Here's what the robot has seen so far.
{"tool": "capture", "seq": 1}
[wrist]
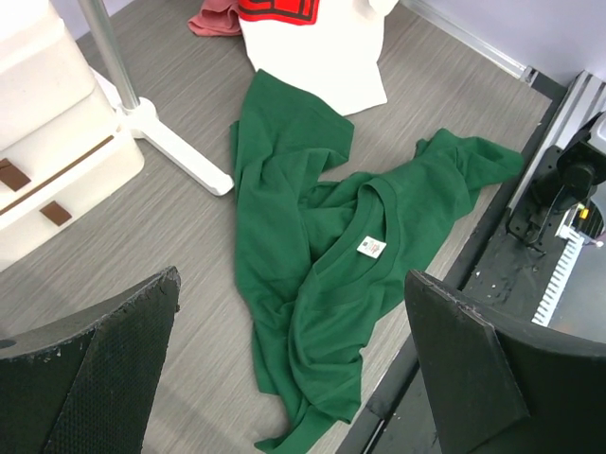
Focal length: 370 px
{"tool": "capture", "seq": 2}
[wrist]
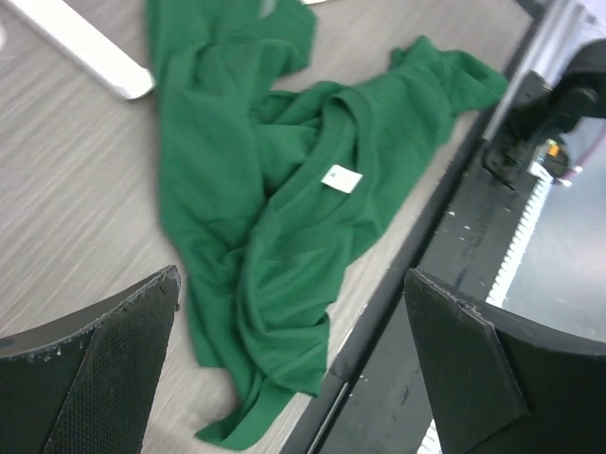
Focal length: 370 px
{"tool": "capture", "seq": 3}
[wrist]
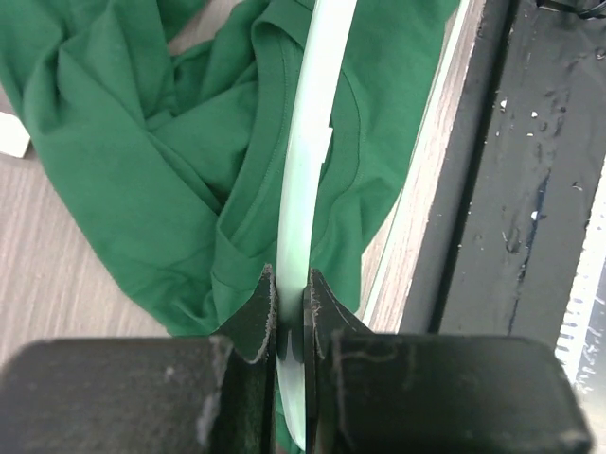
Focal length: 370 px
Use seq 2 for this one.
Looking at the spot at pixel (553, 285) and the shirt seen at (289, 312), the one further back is the spot at pixel (553, 285).
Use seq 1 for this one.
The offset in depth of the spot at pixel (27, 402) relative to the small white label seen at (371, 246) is -43.5 centimeters.
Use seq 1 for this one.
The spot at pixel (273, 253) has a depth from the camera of 48.3 centimeters.
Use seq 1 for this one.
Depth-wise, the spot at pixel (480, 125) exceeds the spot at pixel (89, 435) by 56.0 centimeters.
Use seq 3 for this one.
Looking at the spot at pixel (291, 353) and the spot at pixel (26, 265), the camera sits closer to the spot at pixel (291, 353).
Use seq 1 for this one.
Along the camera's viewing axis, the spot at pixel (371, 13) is 61.1 centimeters out.
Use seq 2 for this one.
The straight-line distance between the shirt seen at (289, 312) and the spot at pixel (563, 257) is 43.1 centimeters.
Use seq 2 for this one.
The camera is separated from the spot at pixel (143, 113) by 38.0 centimeters.
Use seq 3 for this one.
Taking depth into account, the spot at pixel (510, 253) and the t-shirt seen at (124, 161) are 31.4 centimeters apart.
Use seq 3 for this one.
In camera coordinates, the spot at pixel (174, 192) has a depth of 25.8 centimeters.
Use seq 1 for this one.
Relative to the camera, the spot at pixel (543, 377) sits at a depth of 6.7 centimeters.
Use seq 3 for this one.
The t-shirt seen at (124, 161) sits 24.8 centimeters from the camera.
